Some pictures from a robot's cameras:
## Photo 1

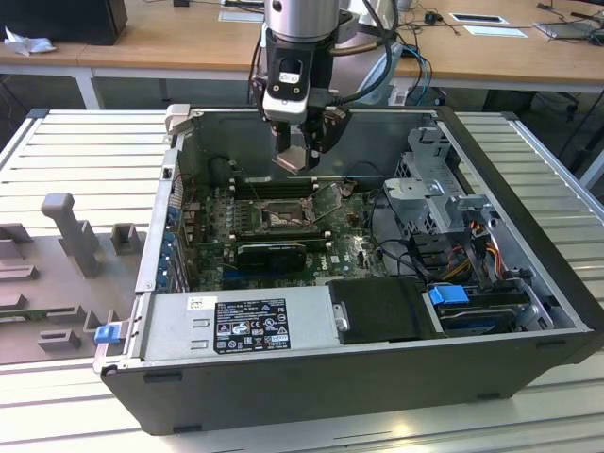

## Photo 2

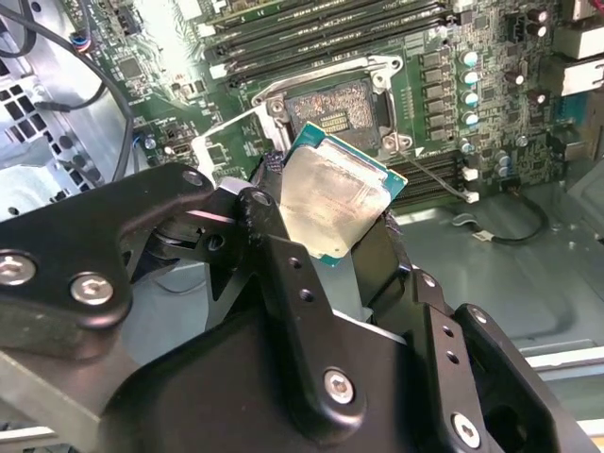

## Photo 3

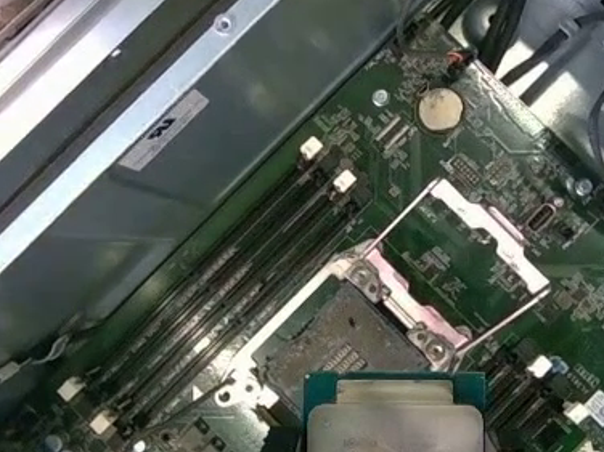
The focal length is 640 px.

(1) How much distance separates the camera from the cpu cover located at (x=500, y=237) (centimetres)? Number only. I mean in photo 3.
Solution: 26.2
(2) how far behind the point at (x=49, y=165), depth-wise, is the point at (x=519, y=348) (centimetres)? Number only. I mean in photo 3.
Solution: 11.3
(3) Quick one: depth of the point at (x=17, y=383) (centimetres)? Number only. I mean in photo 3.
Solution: 27.9
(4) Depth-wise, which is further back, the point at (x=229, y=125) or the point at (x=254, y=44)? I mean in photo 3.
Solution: point at (x=229, y=125)
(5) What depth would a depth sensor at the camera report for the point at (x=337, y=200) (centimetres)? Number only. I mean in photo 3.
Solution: 28.7
